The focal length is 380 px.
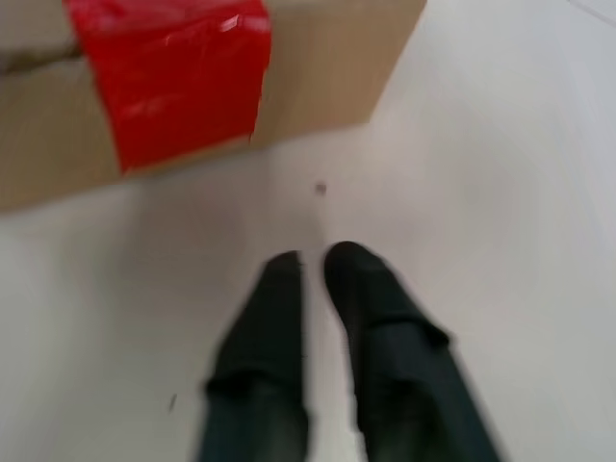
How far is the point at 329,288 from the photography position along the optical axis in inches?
3.81

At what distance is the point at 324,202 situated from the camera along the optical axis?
0.461 feet

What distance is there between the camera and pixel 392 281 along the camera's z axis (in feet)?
0.246

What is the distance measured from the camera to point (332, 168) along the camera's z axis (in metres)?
0.148

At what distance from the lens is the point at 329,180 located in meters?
0.145

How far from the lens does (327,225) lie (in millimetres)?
136

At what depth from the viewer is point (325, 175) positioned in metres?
0.146

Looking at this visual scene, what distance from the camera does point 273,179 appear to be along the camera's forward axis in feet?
0.462

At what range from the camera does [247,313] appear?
6.8 centimetres
